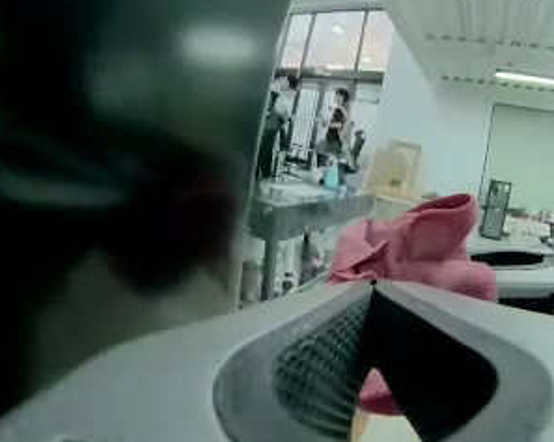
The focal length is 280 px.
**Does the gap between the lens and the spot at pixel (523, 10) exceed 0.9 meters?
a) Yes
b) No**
a)

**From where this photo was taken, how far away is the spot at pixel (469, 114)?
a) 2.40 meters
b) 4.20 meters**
b)

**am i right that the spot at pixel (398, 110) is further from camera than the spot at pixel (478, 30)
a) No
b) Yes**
b)

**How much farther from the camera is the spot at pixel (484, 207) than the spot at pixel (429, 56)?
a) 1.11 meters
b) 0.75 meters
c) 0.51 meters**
a)

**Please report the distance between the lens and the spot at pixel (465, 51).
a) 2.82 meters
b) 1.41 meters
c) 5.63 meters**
a)

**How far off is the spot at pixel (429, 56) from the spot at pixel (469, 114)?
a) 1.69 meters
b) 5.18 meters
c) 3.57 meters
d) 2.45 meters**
a)

